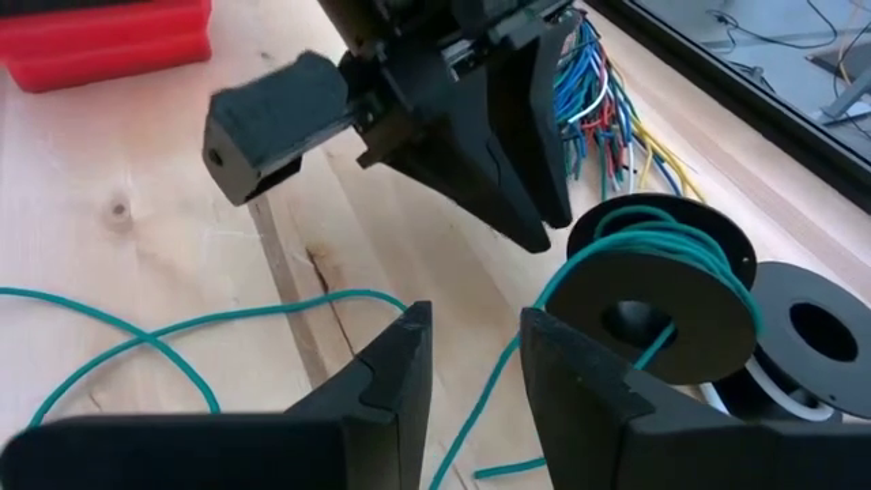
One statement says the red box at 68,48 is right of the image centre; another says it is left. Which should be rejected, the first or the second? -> The first
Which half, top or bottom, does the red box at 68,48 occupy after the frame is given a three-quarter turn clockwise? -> Bottom
